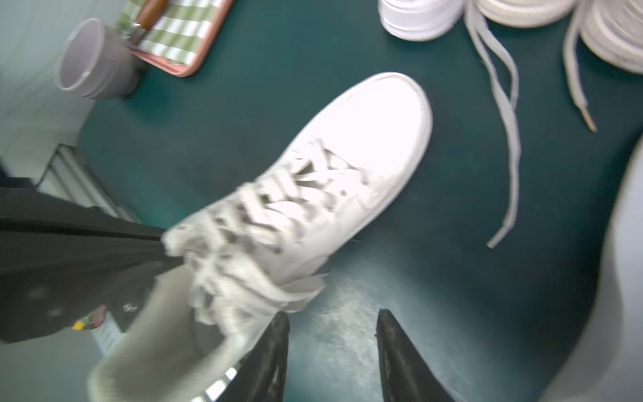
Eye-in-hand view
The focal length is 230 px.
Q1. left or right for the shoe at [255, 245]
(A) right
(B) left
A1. (B)

